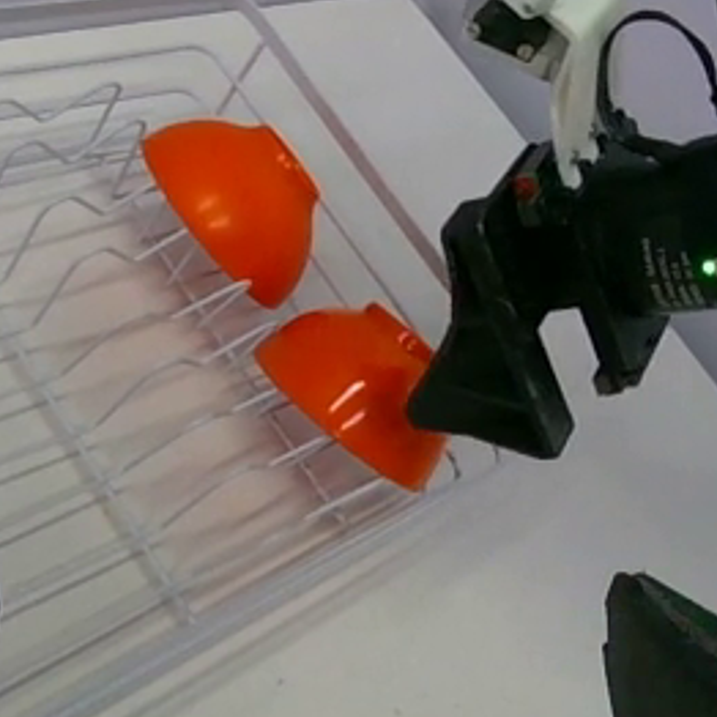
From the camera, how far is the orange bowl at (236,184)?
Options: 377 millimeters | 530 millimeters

530 millimeters

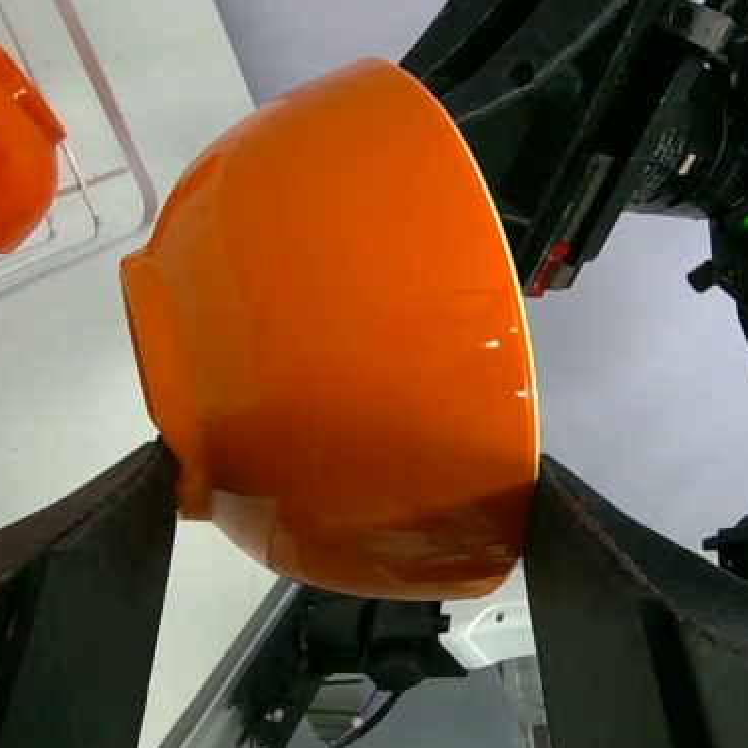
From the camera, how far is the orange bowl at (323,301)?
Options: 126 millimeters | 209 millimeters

126 millimeters

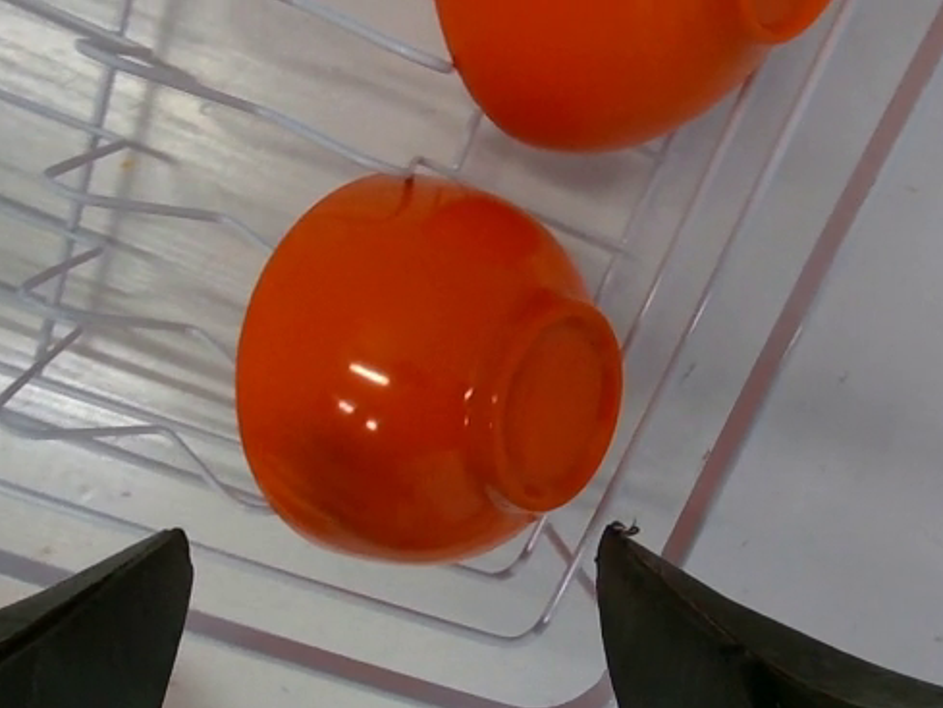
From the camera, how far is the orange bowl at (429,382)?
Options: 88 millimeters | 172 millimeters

172 millimeters

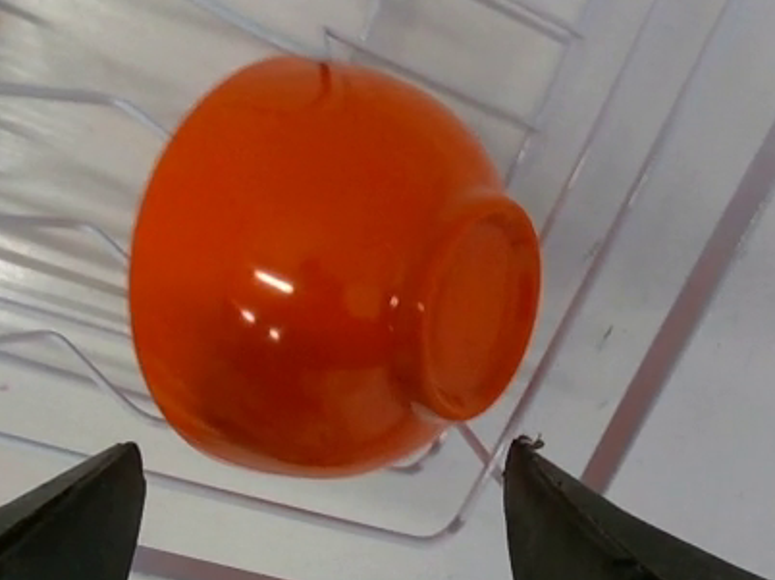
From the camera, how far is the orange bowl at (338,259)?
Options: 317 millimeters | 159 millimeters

159 millimeters

